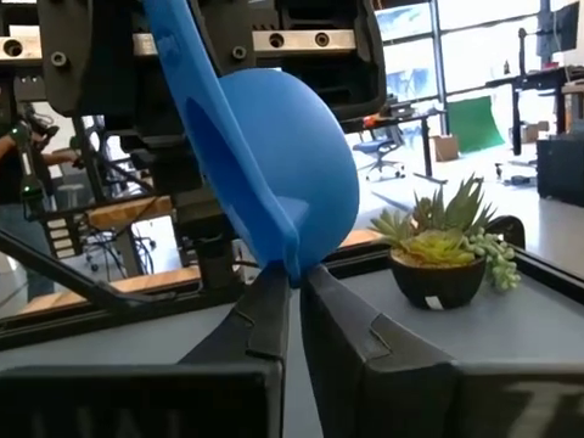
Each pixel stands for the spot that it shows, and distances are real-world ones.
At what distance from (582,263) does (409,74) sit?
292.9 centimetres

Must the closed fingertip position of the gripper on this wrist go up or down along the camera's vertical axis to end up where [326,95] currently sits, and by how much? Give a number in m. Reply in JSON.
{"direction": "up", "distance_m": 0.074}

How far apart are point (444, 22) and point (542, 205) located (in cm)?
232.9

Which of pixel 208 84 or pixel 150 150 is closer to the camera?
pixel 208 84

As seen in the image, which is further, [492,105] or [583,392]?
[492,105]

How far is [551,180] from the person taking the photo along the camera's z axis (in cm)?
321.7

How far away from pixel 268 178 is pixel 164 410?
80mm

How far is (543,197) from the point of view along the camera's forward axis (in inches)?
134.79

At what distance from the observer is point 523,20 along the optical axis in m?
4.287

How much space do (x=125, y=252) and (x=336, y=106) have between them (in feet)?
5.129

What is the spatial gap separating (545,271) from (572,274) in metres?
0.024

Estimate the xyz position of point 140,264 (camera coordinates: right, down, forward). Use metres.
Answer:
(-0.621, 0.187, 1.580)

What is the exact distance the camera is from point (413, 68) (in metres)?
4.497

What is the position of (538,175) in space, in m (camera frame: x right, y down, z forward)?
(2.000, -0.352, 3.360)

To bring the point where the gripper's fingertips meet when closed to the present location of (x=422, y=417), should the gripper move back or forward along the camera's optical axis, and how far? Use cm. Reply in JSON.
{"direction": "back", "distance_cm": 6.5}

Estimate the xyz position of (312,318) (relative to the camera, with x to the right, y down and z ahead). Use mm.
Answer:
(4, 22, 89)

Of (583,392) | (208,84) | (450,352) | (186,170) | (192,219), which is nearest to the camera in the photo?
(583,392)

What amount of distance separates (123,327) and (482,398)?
580mm

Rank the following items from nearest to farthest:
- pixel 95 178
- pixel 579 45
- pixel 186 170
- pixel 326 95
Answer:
pixel 326 95, pixel 186 170, pixel 95 178, pixel 579 45

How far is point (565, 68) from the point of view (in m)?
3.234

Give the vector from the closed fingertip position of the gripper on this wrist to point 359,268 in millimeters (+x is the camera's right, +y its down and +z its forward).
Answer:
(93, 52, 467)

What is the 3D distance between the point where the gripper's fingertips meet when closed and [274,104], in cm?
5.1

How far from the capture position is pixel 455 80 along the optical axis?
443.1 centimetres

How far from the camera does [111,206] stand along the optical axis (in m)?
1.547

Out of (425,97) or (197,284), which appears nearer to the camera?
(197,284)

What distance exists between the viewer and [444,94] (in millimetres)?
4476

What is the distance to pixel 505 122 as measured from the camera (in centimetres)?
421.0
